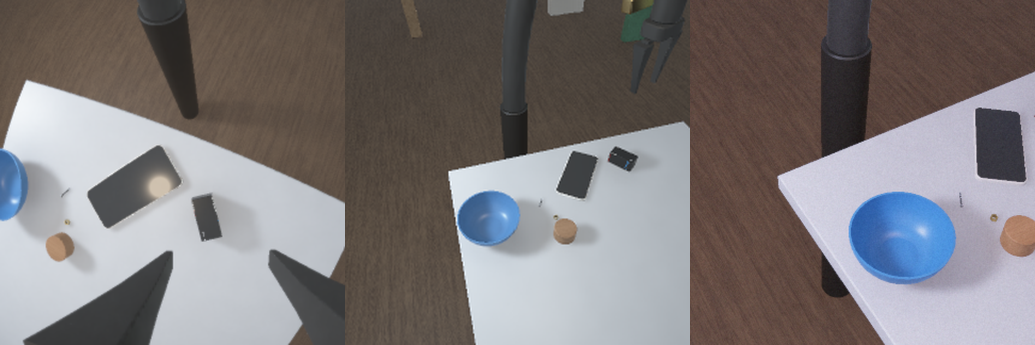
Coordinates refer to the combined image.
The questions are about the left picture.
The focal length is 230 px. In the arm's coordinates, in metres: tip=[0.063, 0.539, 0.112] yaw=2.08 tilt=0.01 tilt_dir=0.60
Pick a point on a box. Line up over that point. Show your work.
Box: at (206, 217)
Going straight down, the gripper lands at: (212, 210)
Gap right in the picture ≈ -0.010 m
Gap up in the picture ≈ -0.010 m
Picture right, in the arm's axes = (cos(yaw), sin(yaw)) = (cos(2.08), sin(2.08)) = (-0.487, 0.873)
Picture up, in the arm's axes = (-sin(yaw), cos(yaw)) = (-0.873, -0.487)
Move = gap right * picture right + gap up * picture up = -0.010 * (-0.487, 0.873) + (-0.010) * (-0.873, -0.487) = (0.014, -0.004) m
Target = tip + move = (0.063, 0.539) + (0.014, -0.004) = (0.077, 0.535) m
Distance to move = sqrt(0.014^2 + (-0.004)^2) = 0.015 m
Lined up before the move (within 0.02 m)? 0.015 < 0.02, so yes
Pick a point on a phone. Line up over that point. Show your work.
Phone: at (134, 186)
Going straight down, the gripper lands at: (212, 210)
Gap right in the picture ≈ -0.125 m
Gap up in the picture ≈ 0.031 m
Picture right, in the arm's axes = (cos(yaw), sin(yaw)) = (cos(2.08), sin(2.08)) = (-0.487, 0.873)
Picture up, in the arm's axes = (-sin(yaw), cos(yaw)) = (-0.873, -0.487)
Move = gap right * picture right + gap up * picture up = -0.125 * (-0.487, 0.873) + 0.031 * (-0.873, -0.487) = (0.034, -0.124) m
Target = tip + move = (0.063, 0.539) + (0.034, -0.124) = (0.097, 0.415) m
Distance to move = sqrt(0.034^2 + (-0.124)^2) = 0.129 m
Lined up before the move (within 0.02 m)? 0.129 >= 0.02, so no
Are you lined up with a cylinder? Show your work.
Cylinder: at (59, 247)
Going straight down, the gripper lands at: (212, 210)
Gap right in the picture ≈ -0.267 m
Gap up in the picture ≈ -0.073 m
Picture right, in the arm's axes = (cos(yaw), sin(yaw)) = (cos(2.08), sin(2.08)) = (-0.487, 0.873)
Picture up, in the arm's axes = (-sin(yaw), cos(yaw)) = (-0.873, -0.487)
Move = gap right * picture right + gap up * picture up = -0.267 * (-0.487, 0.873) + (-0.073) * (-0.873, -0.487) = (0.194, -0.198) m
Target = tip + move = (0.063, 0.539) + (0.194, -0.198) = (0.257, 0.341) m
Distance to move = sqrt(0.194^2 + (-0.198)^2) = 0.277 m
Lined up (within 0.02 m)? 0.277 >= 0.02, so no
